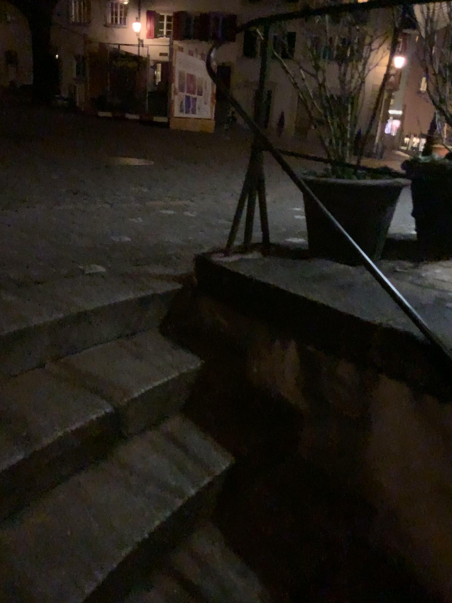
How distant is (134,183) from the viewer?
4352mm

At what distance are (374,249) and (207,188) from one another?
235cm

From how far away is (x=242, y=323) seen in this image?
1973 millimetres

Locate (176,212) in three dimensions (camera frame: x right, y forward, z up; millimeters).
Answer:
(-327, 3354, 558)

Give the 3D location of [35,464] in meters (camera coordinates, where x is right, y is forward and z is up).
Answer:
(-0.48, 1.26, -0.43)

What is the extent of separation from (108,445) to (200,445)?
29 centimetres

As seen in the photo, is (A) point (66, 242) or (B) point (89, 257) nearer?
(B) point (89, 257)

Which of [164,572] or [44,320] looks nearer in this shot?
[164,572]

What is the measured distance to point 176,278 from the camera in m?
2.10

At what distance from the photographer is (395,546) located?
1.60m

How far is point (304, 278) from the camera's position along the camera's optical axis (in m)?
1.88

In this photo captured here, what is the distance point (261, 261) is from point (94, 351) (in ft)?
2.46

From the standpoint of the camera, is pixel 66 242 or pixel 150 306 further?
pixel 66 242

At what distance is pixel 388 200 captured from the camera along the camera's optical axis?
2.07 m

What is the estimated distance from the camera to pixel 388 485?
1.57 m

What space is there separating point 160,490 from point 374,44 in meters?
1.71

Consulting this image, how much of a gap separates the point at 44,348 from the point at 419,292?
1363mm

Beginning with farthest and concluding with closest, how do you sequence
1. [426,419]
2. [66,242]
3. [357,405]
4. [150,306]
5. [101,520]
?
[66,242], [150,306], [357,405], [426,419], [101,520]

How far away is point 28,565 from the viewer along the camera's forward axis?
3.70 ft

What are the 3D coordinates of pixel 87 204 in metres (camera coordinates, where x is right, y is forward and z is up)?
(-0.96, 3.45, 0.62)

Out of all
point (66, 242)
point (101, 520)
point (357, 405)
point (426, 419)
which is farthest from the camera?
point (66, 242)

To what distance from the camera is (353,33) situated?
1.90 m

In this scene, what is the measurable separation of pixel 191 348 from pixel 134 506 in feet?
2.31
